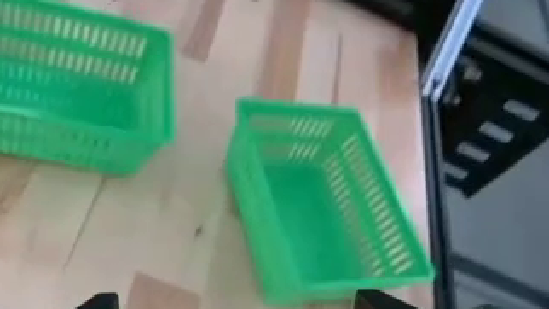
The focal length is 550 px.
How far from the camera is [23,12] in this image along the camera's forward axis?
0.383m

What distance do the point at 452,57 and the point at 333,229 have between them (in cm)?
30.1

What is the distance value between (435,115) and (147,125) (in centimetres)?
34.7

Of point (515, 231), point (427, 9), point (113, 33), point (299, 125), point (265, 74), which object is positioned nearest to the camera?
point (113, 33)

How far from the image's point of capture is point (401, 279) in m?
0.372

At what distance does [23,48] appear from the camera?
1.314 ft

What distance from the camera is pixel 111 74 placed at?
1.414 ft

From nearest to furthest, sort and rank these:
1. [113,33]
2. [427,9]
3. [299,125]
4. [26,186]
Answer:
1. [26,186]
2. [113,33]
3. [299,125]
4. [427,9]

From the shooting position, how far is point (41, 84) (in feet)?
1.333

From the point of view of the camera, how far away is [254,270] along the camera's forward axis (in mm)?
388

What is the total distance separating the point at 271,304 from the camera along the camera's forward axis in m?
0.376

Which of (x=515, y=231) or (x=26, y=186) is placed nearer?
(x=26, y=186)

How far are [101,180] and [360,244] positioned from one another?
0.200 metres

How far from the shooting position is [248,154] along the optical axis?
1.285 feet

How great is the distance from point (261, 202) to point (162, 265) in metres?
0.079

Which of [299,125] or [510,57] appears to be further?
[510,57]

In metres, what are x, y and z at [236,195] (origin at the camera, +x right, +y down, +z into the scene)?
(-0.030, 0.031, 0.415)

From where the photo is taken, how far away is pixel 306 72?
1.877ft

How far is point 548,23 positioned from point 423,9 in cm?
295.3

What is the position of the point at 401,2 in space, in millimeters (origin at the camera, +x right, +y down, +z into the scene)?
(147, -179, 720)

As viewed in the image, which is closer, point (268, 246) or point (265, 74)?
point (268, 246)

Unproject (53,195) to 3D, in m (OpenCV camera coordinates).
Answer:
(-0.147, 0.026, 0.350)

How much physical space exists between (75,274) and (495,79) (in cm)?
60.3
